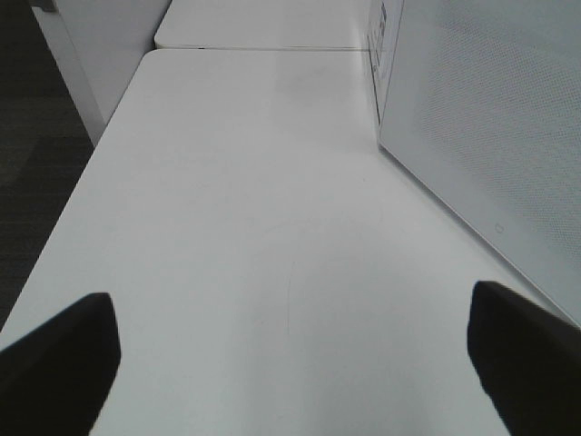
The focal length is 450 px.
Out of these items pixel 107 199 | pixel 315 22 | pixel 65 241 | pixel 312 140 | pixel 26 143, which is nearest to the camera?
pixel 65 241

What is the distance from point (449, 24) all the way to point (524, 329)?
13.28 inches

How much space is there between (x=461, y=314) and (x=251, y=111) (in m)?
0.357

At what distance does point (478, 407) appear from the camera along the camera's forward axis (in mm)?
340

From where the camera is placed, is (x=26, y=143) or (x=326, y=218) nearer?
(x=326, y=218)

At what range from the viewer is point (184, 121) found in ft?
1.906

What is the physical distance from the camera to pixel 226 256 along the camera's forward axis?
0.437 m

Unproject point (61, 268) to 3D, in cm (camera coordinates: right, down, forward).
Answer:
(-21.6, 6.7, 43.0)

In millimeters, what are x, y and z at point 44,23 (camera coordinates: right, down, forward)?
(-269, -192, 497)

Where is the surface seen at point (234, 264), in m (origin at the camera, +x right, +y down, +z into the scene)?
(-0.052, 0.064, 0.430)

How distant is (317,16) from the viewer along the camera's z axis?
76.6cm

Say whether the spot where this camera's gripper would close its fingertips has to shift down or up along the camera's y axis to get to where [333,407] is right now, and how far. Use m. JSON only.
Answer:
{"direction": "down", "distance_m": 0.126}

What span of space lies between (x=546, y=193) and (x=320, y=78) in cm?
36.9

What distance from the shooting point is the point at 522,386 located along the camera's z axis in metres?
0.097

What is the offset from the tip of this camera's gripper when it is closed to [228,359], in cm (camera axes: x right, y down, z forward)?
(-4.9, 10.0, 24.7)

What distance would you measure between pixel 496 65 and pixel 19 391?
1.199ft

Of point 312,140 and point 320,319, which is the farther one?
point 312,140

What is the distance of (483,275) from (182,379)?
0.282 meters

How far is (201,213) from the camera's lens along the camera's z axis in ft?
1.558

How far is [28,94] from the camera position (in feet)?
5.864

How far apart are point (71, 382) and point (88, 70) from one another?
1.721 feet

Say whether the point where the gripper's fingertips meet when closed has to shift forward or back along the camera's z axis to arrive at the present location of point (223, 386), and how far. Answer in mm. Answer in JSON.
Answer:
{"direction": "forward", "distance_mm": 232}

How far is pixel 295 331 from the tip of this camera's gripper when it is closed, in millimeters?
275

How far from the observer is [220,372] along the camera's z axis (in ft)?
1.181

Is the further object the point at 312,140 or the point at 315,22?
the point at 315,22

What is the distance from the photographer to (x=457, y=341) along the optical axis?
376 millimetres

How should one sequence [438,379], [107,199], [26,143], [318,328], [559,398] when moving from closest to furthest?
[559,398] → [438,379] → [318,328] → [107,199] → [26,143]
